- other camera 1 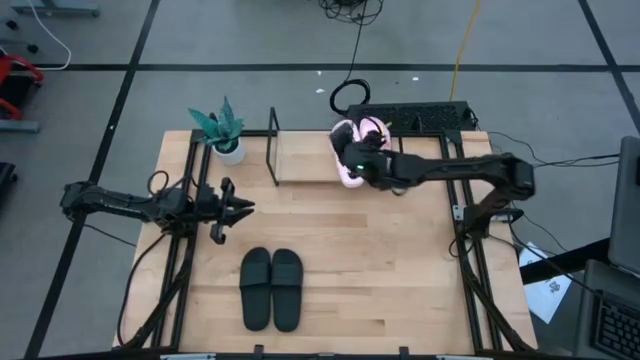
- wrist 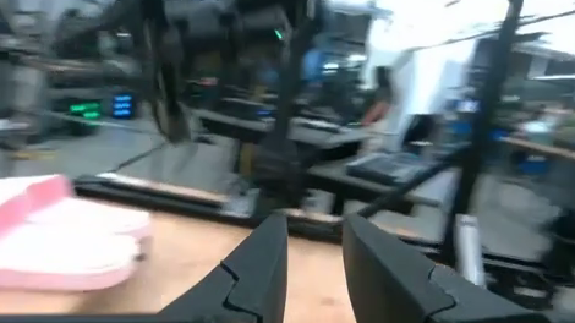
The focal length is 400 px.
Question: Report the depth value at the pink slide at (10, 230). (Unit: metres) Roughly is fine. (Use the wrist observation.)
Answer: ~0.39 m

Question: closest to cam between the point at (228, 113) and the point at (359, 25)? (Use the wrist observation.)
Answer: The point at (228, 113)

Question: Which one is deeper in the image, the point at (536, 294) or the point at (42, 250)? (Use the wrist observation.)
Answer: The point at (536, 294)

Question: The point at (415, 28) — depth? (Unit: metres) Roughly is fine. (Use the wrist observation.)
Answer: ~4.42 m

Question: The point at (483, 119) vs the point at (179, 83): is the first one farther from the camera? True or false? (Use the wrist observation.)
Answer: True

